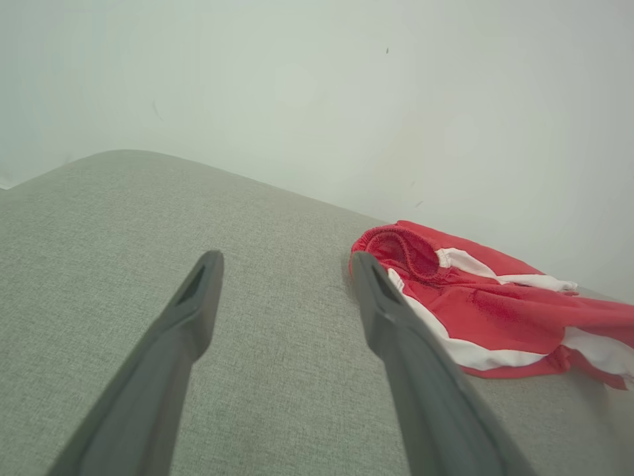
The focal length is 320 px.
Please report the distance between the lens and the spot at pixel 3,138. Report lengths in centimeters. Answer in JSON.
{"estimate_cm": 63.2}

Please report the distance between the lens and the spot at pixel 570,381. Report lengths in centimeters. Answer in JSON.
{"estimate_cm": 31.4}

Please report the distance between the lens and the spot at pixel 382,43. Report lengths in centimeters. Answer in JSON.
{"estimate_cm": 58.5}

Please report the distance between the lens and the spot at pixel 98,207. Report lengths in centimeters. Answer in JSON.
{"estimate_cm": 30.7}

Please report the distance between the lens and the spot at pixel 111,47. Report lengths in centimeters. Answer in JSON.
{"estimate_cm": 56.9}

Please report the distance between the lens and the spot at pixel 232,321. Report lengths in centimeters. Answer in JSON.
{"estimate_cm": 23.9}

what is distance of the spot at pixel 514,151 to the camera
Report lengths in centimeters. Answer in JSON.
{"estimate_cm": 67.0}

